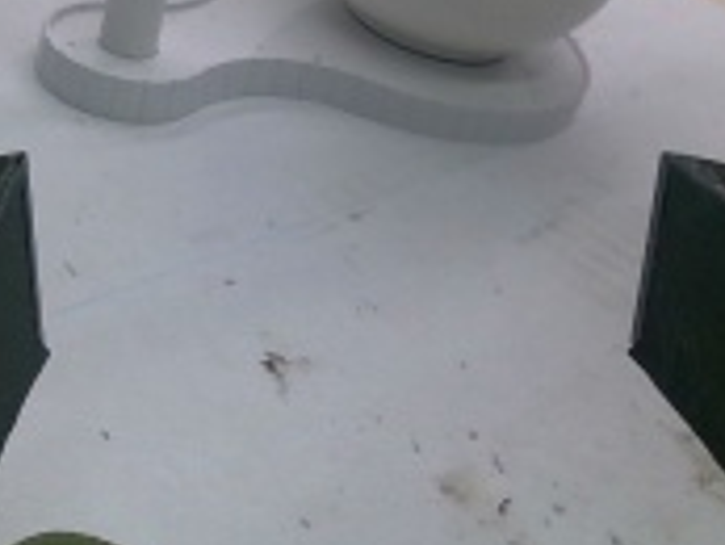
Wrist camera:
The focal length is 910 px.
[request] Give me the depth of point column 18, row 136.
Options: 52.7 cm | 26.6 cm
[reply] 26.6 cm
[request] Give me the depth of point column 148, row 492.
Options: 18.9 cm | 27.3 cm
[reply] 18.9 cm
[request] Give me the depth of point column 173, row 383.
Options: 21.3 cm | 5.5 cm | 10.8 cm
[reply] 21.3 cm
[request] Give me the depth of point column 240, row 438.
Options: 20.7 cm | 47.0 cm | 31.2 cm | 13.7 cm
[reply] 20.7 cm
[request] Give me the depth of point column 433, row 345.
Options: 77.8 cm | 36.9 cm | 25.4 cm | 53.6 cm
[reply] 25.4 cm
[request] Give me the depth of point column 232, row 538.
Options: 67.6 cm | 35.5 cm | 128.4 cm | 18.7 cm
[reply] 18.7 cm
